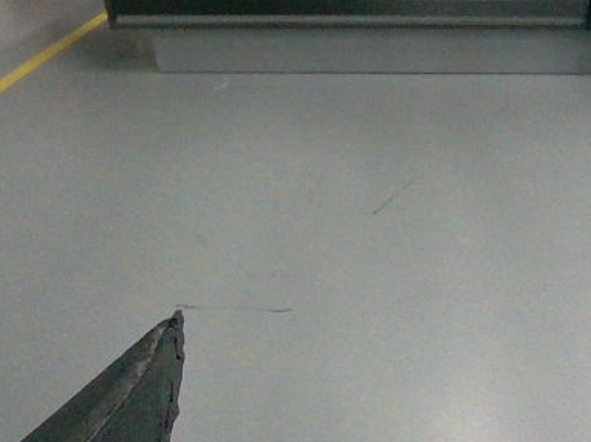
Now find how far the surface at (x=488, y=16) is from the surface at (x=571, y=25). Say it as you would aloud.
Twenty-three centimetres
Now find how far the surface at (x=461, y=19) is from the surface at (x=421, y=8). Say it as you would aloud.
Eleven centimetres
Is the surface at (x=421, y=8) out past 300 centimetres from the camera?
No
The surface at (x=392, y=424) and the surface at (x=488, y=16): which of them is farther from the lens?
The surface at (x=488, y=16)
Estimate how far from the lens the surface at (x=571, y=25) is. Say it as you would aloud.
One hundred fifty-seven centimetres
how far away is the surface at (x=461, y=19) from the camera in this shot
Say it as you would aloud.
One hundred sixty-two centimetres
